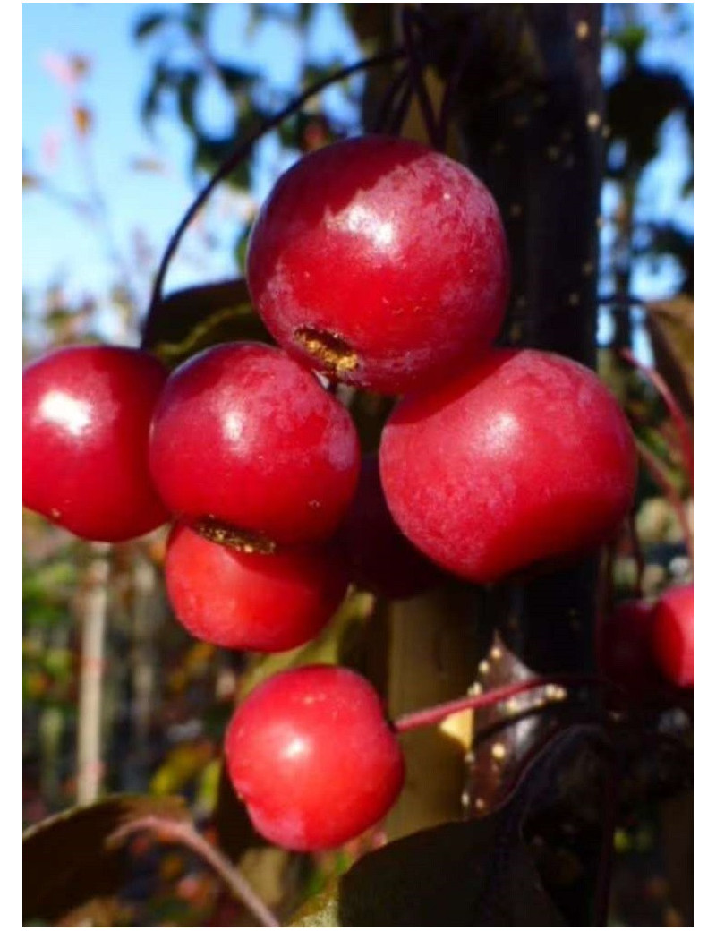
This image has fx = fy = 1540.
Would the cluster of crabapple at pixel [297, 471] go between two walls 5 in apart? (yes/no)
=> Yes
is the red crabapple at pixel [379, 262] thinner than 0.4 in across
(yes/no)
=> No
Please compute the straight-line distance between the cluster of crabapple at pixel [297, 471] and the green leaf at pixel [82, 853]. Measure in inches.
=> Around 3.2 in
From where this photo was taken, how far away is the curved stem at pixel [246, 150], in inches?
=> Around 7.4 in
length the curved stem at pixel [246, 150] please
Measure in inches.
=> Around 1.9 in
